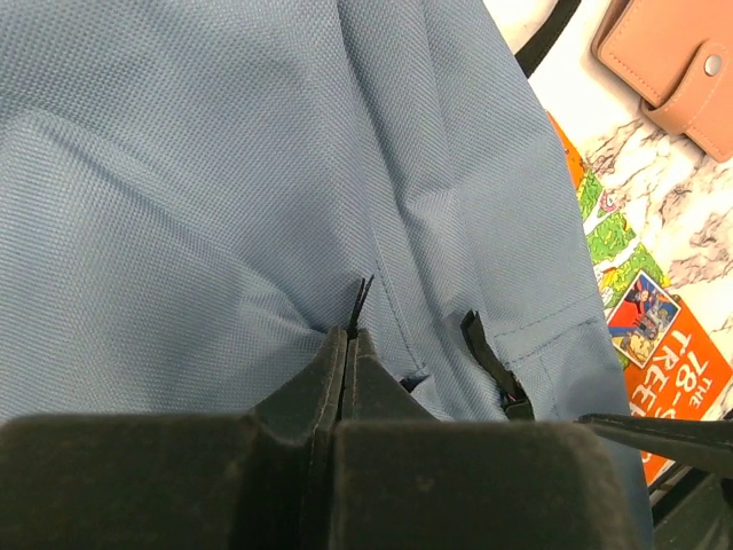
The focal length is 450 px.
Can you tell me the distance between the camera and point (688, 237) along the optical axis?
0.848ft

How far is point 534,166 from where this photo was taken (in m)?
0.168

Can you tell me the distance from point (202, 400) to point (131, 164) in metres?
0.081

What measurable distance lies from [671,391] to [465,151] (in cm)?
18.7

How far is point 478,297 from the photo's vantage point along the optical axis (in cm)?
17.2

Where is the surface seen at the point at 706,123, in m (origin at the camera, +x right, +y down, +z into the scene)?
(0.172, -0.080, 0.227)

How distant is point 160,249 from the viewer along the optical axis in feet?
0.464

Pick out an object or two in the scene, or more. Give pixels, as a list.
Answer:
- black strand (363, 293)

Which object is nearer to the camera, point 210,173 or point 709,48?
point 210,173

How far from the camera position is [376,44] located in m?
0.147

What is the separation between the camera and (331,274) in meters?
0.161

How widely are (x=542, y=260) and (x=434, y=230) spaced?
1.99 inches

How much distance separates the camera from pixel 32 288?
12.8 centimetres

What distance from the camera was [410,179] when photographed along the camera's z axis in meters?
0.158

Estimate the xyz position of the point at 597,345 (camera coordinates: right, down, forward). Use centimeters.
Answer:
(10.0, 2.8, 19.5)

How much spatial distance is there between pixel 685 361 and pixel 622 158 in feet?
0.377

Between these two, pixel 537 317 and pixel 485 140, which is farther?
pixel 537 317

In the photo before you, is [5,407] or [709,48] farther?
[709,48]
